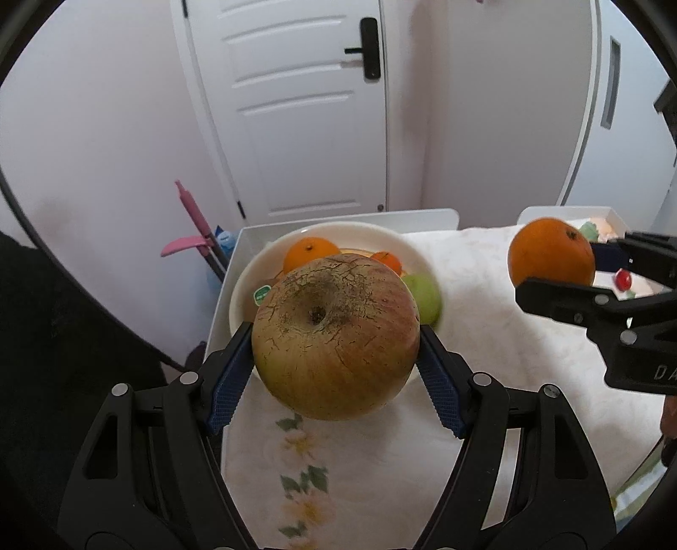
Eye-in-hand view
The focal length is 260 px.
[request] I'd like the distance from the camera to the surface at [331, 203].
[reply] Depth: 51.4 inches.
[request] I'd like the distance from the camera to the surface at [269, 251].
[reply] Depth: 10.9 inches.
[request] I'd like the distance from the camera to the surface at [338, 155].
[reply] Depth: 43.6 inches.
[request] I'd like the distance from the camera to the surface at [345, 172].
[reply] Depth: 46.1 inches.
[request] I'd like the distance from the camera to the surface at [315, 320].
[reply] Depth: 3.5 inches.
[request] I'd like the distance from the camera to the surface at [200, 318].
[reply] Depth: 35.6 inches.
